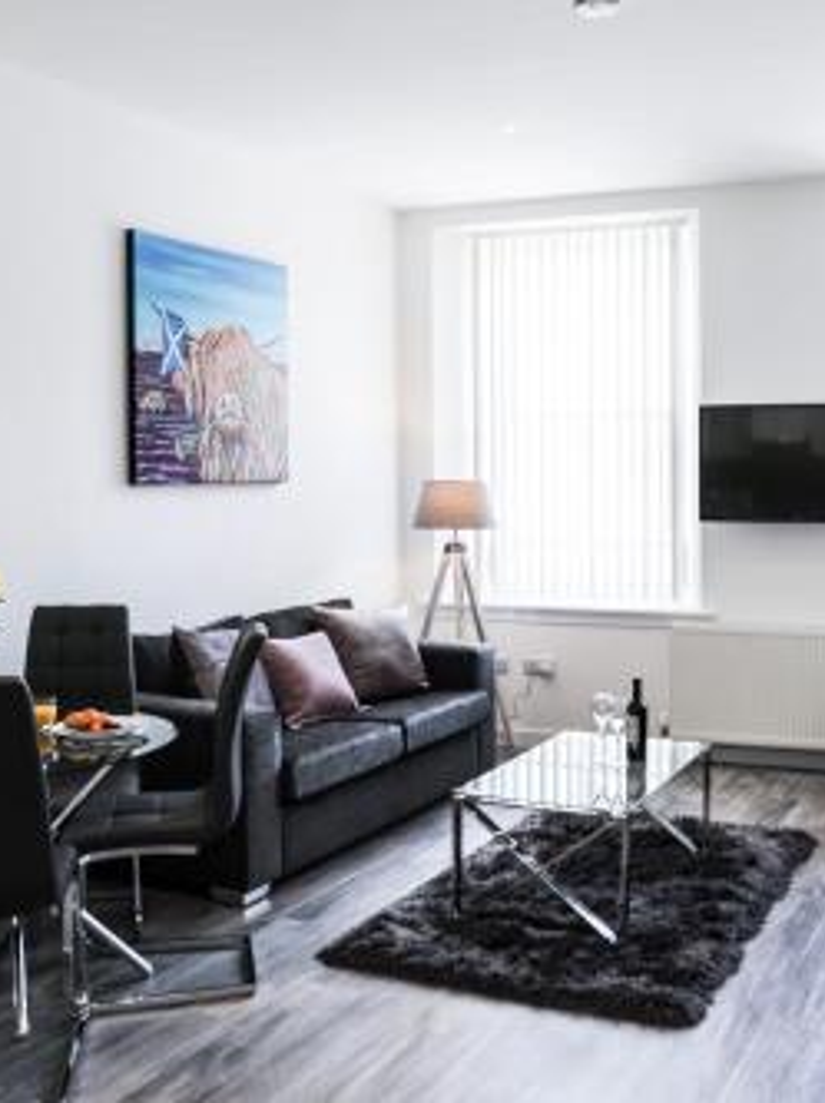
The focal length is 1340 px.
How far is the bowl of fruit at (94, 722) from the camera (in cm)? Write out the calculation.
Edges: (61, 722), (117, 722)
Actual span ≈ 15.4 cm
Span in pixels = 117 - 61 = 56 px
Depth = focal length × actual span / span in pixels = 1340 × 15.4 / 56 = 368.5 cm
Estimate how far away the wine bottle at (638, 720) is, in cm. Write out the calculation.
Edges: (637, 677), (637, 763)
Actual span ≈ 29.6 cm
Span in pixels = 763 - 677 = 86 px
Depth = focal length × actual span / span in pixels = 1340 × 29.6 / 86 = 461.2 cm
